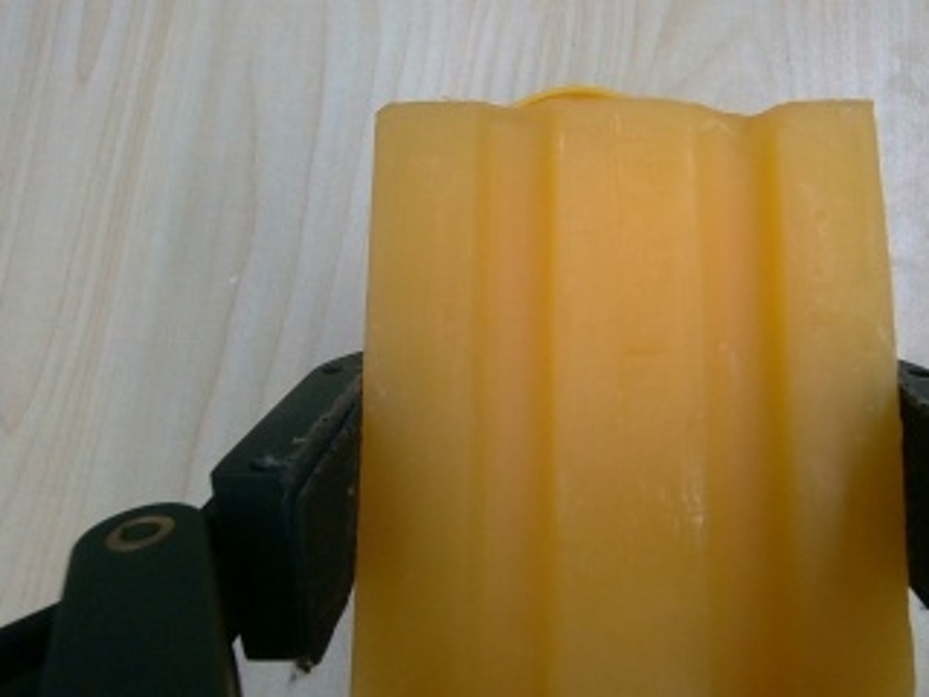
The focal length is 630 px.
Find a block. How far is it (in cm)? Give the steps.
Position in the image: (628, 405)
Edge pixels: (364, 393), (895, 393)
Apparent size = 895 - 364 = 531 px
Real size ~ 6.3 cm
Distance = focal length * real size / apparent size = 630 * 6.3 / 531 = 7.5 cm
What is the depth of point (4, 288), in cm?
17.2
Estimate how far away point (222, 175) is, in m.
0.176
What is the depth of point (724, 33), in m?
0.182
